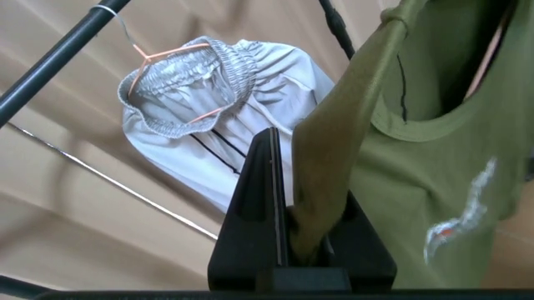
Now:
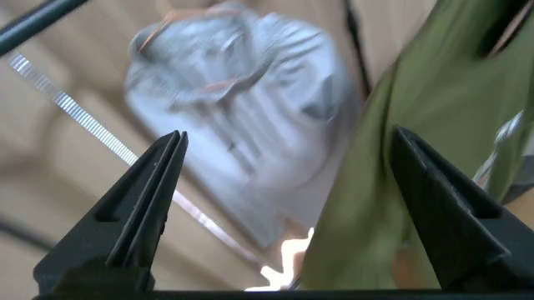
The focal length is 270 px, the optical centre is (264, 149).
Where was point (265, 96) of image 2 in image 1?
[254, 117]
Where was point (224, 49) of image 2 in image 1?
[207, 80]
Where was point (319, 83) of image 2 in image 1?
[304, 98]
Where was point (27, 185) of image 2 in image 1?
[50, 240]
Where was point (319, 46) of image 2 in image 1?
[297, 61]
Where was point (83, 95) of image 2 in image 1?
[85, 147]
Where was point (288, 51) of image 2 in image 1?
[267, 72]
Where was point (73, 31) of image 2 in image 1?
[66, 89]
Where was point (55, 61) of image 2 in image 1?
[53, 121]
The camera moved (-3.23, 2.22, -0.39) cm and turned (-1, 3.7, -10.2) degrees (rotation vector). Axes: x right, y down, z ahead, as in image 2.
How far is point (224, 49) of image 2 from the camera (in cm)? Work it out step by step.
Match in image 1: (207, 80)
Lens distortion: small
Without the rotation = (207, 80) rotated by (1, -3.7, 10.2) degrees = (202, 63)
Parallax in x = 202 - 224 = -22 px
Pixels from centre = 202 - 264 = -62 px
Depth = (focal length * move right - pixels from centre * move ahead) / parallax = (270 * (-3.23) - (-62) * (-0.39)) / (-22) = (-872.1 - 24.18) / (-22) = -896.28 / (-22) = 40.7 cm
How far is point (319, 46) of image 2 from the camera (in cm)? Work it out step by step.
Match in image 1: (297, 61)
Lens distortion: small
Without the rotation = (297, 61) rotated by (1, -3.7, 10.2) degrees = (295, 62)
Parallax in x = 295 - 319 = -24 px
Pixels from centre = 295 - 264 = 31 px
Depth = (focal length * move right - pixels from centre * move ahead) / parallax = (270 * (-3.23) - 31 * (-0.39)) / (-24) = (-872.1 - (-12.09)) / (-24) = -860.01 / (-24) = 35.8 cm
